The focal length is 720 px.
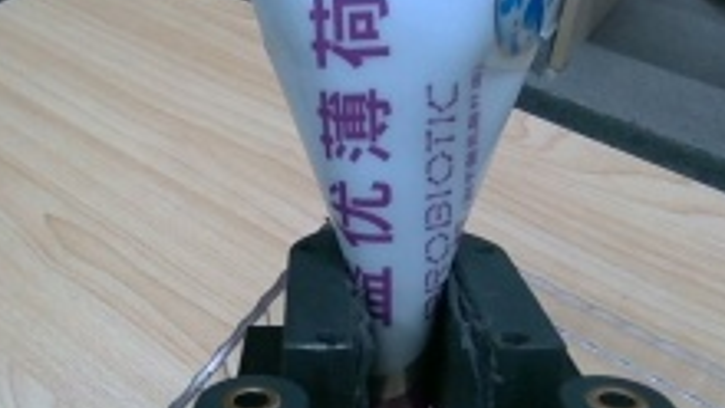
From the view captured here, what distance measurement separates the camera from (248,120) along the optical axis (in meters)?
0.340

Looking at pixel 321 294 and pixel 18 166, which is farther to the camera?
pixel 18 166

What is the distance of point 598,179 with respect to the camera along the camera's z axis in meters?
0.321

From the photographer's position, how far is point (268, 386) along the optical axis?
0.072 meters

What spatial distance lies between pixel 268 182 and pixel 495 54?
244mm

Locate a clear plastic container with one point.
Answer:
(687, 393)

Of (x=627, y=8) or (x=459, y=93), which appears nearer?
(x=459, y=93)

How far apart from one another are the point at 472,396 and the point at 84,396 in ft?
0.633

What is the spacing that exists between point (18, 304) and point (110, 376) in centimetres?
5.1

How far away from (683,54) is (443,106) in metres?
1.528

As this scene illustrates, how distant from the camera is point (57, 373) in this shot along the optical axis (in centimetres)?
24.0

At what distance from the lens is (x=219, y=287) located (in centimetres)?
26.9

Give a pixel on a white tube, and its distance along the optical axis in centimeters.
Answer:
(406, 31), 7.0 centimeters

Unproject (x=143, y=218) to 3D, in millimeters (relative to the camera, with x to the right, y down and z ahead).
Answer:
(-91, 6, 293)

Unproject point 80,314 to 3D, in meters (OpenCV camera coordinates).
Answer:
(-0.104, 0.041, 0.258)

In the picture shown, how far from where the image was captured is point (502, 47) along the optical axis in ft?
0.240

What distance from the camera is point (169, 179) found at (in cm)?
31.0

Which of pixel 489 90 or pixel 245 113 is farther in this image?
pixel 245 113

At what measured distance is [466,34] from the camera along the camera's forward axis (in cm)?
7.1
